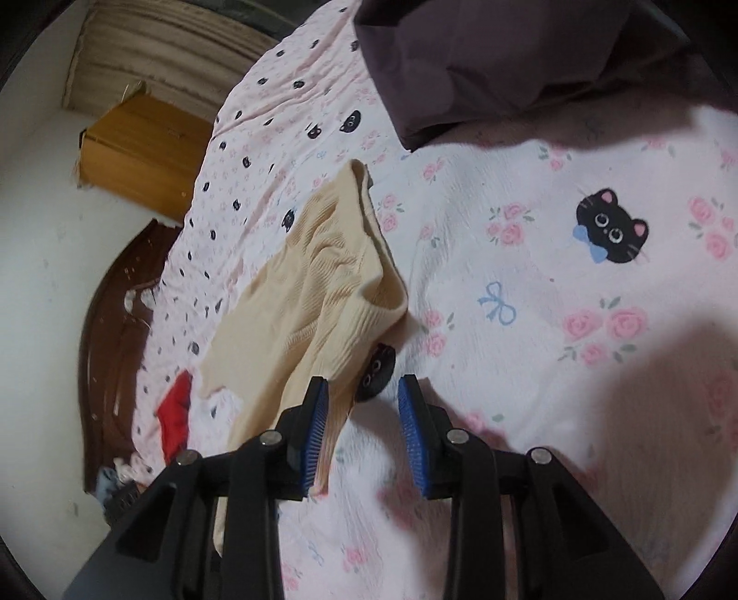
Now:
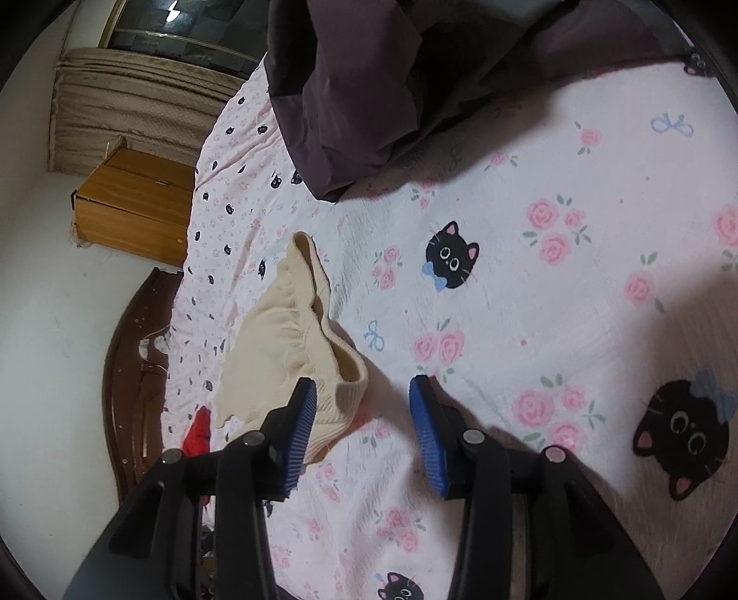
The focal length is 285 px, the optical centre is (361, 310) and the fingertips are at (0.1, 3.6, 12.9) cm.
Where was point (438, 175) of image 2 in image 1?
[572, 140]
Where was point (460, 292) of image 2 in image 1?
[628, 269]
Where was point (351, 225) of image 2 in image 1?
[454, 170]
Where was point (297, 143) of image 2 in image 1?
[389, 69]
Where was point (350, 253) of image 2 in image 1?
[455, 201]
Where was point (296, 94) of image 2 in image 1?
[387, 26]
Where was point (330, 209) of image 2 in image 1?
[409, 155]
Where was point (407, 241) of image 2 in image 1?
[539, 200]
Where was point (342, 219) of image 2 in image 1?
[437, 164]
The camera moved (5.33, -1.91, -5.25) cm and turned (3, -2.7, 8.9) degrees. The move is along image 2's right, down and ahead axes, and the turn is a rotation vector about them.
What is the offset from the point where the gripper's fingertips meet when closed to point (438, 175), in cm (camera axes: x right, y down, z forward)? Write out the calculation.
Same point in image 1: (572, 140)
Lens distortion: too large to triangulate
Depth by eye ≈ 14.3 cm
Right of the camera ≈ 4.3 cm
Down from the camera ≈ -7.6 cm
Offset = (right, down, depth) − fingertips = (4.3, -7.6, 14.3) − (0.1, 3.6, 12.9) = (4.2, -11.2, 1.4) cm
Is that point where the fingertips would close? no
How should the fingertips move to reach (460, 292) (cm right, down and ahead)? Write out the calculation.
Same point in image 1: (628, 269)
Lens distortion: too large to triangulate
Depth by eye ≈ 11.5 cm
Right of the camera ≈ 4.2 cm
Down from the camera ≈ -0.7 cm
Offset = (right, down, depth) − fingertips = (4.2, -0.7, 11.5) − (0.1, 3.6, 12.9) = (4.1, -4.3, -1.4) cm
Is that point where the fingertips would close? no
